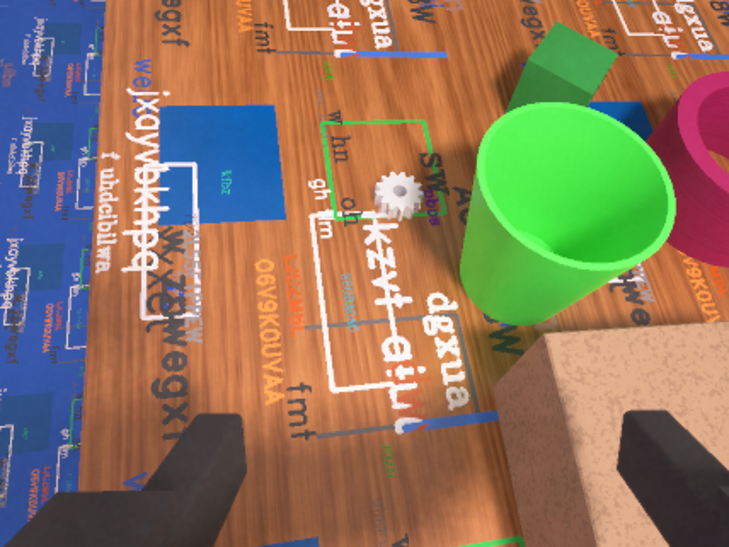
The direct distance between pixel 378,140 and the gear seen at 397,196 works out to 5 cm.
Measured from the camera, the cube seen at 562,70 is 31 cm away.
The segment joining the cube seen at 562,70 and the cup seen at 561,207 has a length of 8 cm.
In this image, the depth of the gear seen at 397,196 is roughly 30 cm.
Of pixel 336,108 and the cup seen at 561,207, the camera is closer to the cup seen at 561,207.
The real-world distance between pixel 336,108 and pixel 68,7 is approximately 170 cm.
